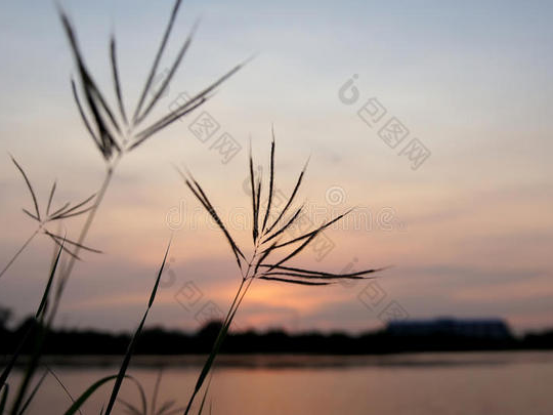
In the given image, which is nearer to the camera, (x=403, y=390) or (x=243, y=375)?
(x=403, y=390)

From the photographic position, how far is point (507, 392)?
2496 cm

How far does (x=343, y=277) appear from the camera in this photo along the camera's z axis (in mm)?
2058

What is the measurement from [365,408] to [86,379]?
47.5 feet

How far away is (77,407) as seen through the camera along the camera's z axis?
5.52 feet

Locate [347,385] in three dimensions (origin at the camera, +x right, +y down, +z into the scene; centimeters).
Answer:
(301, 753, 2841)

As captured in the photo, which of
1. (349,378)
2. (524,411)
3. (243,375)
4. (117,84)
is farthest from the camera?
(243,375)

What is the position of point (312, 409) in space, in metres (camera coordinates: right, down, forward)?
(1.12, 6.20, 20.66)

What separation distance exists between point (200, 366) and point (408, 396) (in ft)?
74.7

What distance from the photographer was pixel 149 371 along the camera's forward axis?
35.3 meters

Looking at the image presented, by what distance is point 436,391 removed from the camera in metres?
25.3

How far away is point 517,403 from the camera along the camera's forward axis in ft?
71.5

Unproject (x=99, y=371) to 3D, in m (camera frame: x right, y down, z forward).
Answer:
(-9.62, 8.93, 36.82)

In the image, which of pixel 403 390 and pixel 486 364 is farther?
pixel 486 364

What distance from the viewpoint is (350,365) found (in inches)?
1924

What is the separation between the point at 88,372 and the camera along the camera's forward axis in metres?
35.5

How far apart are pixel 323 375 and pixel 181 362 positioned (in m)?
20.0

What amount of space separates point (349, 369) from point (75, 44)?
1680 inches

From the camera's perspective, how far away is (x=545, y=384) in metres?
27.8

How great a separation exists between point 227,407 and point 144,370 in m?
16.2

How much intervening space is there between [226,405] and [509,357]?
157ft

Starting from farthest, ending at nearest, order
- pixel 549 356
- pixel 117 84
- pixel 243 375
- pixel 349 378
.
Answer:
pixel 549 356
pixel 243 375
pixel 349 378
pixel 117 84

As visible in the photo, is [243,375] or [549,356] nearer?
[243,375]
